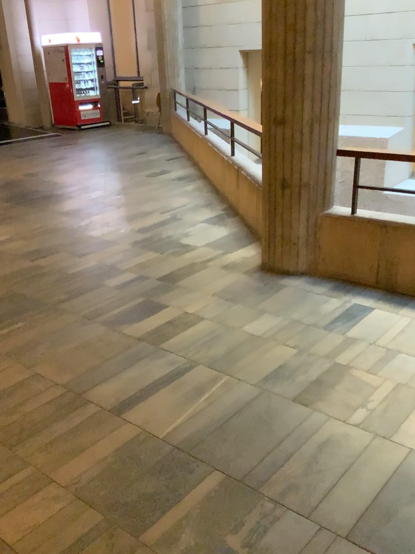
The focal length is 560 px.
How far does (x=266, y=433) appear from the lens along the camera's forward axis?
2.50m

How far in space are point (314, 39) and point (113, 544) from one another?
3186 millimetres

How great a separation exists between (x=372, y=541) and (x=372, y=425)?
67cm

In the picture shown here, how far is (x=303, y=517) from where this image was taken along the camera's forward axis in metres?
2.03

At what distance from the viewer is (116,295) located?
4018 mm

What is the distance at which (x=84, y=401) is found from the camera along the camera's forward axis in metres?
2.79

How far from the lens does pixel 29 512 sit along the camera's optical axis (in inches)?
82.9

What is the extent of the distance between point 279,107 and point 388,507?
2.65m

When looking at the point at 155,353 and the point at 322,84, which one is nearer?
the point at 155,353

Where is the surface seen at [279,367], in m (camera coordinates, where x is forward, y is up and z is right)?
(3.03, -0.49, 0.39)

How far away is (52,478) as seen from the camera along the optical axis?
2.28 m

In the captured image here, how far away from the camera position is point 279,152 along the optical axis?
389 centimetres

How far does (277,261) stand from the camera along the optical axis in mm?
4199

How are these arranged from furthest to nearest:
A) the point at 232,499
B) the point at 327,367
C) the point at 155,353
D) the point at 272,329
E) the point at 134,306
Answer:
the point at 134,306 → the point at 272,329 → the point at 155,353 → the point at 327,367 → the point at 232,499

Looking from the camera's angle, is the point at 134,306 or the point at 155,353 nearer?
the point at 155,353

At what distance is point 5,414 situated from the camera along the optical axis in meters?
2.71

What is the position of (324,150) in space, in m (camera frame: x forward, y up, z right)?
(4.04, 0.90, 0.84)

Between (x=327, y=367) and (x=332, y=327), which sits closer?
(x=327, y=367)

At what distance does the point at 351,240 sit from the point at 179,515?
8.34ft

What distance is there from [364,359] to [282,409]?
0.66 m

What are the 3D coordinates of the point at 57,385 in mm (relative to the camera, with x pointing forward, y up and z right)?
(2943, -573, -790)

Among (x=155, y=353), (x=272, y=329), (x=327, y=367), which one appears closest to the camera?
(x=327, y=367)

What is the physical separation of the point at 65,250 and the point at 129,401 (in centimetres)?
246
